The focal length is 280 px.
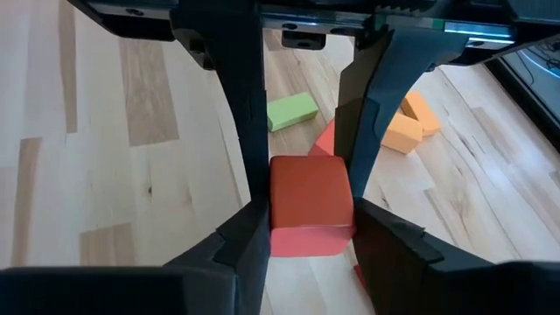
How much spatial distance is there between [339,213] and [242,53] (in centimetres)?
6.3

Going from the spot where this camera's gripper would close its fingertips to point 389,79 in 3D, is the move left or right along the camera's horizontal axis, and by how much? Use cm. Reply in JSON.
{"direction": "right", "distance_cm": 2.8}

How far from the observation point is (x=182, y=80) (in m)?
0.32

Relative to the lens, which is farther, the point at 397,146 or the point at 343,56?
the point at 343,56

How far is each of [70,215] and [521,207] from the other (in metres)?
0.47

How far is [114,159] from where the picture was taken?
261mm

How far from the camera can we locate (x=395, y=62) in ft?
0.32

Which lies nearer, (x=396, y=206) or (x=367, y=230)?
(x=367, y=230)

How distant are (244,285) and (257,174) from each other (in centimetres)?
4.9

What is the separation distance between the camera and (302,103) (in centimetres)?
32.3

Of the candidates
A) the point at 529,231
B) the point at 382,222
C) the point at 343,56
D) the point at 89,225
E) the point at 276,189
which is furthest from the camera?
the point at 343,56

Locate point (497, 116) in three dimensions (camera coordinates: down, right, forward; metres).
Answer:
(-0.062, 0.308, 0.408)

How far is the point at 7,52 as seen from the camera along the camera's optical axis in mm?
293

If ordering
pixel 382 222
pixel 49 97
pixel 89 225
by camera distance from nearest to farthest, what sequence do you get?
pixel 382 222, pixel 89 225, pixel 49 97

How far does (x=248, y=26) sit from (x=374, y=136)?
60 millimetres

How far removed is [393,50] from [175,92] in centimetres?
27.0

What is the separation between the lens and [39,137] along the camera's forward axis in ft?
0.84

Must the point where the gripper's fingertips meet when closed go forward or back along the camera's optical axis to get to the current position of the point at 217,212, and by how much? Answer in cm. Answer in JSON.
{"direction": "forward", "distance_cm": 14.9}

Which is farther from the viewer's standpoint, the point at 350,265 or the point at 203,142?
the point at 203,142

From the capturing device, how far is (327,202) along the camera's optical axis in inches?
3.93

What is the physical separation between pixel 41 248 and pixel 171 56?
23.2 centimetres

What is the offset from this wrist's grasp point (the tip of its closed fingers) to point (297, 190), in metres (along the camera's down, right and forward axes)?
(-0.008, -0.006, -0.008)

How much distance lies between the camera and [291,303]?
0.768 ft

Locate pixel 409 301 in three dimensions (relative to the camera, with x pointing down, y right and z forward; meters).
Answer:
(0.032, 0.028, 0.064)

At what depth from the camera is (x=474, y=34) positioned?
0.10 meters

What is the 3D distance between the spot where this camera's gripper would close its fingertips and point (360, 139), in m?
0.03

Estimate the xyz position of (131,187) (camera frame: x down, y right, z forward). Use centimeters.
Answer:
(2.5, -13.7, 25.3)
